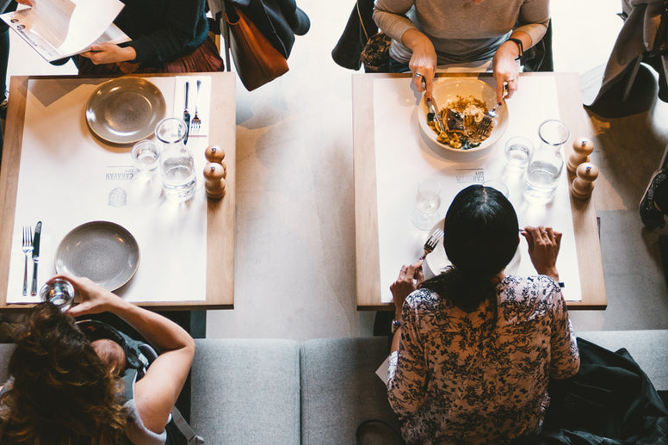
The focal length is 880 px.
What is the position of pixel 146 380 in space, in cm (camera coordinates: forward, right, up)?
(233, -49, -42)

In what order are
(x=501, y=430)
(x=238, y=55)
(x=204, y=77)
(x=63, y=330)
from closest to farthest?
(x=63, y=330) → (x=501, y=430) → (x=204, y=77) → (x=238, y=55)

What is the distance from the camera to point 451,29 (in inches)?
123

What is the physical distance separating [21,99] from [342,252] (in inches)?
56.5

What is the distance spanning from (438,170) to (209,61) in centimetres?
99

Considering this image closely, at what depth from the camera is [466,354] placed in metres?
2.24

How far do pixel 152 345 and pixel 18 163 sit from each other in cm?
75

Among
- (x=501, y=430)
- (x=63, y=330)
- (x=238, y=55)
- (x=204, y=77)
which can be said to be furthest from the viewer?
(x=238, y=55)

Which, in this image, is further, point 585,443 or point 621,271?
point 621,271

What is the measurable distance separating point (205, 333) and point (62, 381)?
4.40 ft

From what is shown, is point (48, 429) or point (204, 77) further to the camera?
point (204, 77)

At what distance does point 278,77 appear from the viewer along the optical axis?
12.5 feet

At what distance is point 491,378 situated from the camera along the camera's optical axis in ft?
7.51

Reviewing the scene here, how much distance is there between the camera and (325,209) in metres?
3.73

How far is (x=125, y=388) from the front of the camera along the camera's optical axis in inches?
85.7

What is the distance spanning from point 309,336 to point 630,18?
175cm

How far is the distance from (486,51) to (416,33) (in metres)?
0.34

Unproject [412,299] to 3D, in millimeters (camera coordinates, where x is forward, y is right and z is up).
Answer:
(2221, 189, -187)

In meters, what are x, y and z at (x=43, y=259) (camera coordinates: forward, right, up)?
(2.57, -0.86, -0.11)

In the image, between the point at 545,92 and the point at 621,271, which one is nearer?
the point at 545,92

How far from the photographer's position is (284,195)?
3740 mm

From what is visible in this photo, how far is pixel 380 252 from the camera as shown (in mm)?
2661

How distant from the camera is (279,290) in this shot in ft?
11.6
